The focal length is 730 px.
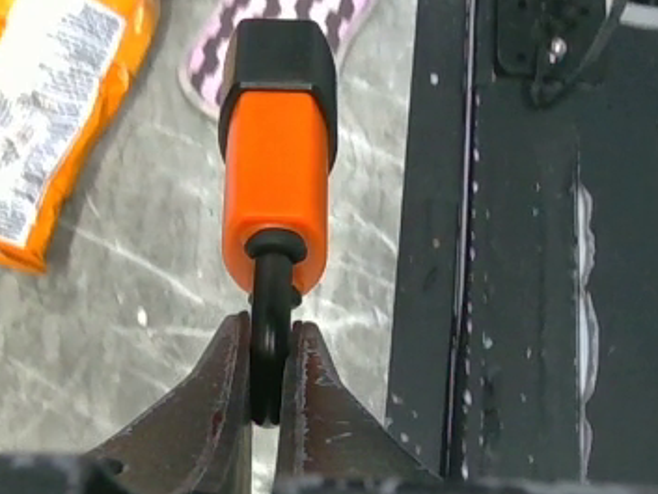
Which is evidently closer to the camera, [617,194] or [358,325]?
[358,325]

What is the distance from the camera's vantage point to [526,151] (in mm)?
437

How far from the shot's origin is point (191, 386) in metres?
0.104

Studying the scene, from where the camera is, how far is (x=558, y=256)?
416mm

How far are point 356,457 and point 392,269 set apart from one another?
33.0 centimetres

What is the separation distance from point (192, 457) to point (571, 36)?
17.23 inches

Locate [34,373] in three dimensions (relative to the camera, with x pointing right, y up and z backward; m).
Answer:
(-0.152, -0.066, -0.372)

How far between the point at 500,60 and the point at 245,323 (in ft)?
1.176

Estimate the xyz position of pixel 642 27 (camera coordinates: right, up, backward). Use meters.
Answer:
(0.201, 0.141, -0.472)

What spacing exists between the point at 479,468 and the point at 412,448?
35 mm

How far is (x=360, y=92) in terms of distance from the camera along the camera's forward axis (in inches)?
17.46

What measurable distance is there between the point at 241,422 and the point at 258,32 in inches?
2.98

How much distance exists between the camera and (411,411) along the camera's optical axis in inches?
15.21

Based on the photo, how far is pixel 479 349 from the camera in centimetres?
39.6

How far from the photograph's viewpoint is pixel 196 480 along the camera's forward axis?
0.070 metres

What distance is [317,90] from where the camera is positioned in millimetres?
133

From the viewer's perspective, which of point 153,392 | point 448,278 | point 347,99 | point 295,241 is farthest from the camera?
point 347,99

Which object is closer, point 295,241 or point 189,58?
point 295,241

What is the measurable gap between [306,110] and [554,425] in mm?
305

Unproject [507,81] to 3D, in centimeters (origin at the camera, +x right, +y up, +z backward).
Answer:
(11.0, 10.2, -45.1)

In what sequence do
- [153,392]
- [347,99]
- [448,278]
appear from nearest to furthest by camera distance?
[153,392] < [448,278] < [347,99]

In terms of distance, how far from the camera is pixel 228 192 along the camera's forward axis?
0.127 m

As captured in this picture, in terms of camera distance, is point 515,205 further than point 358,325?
Yes
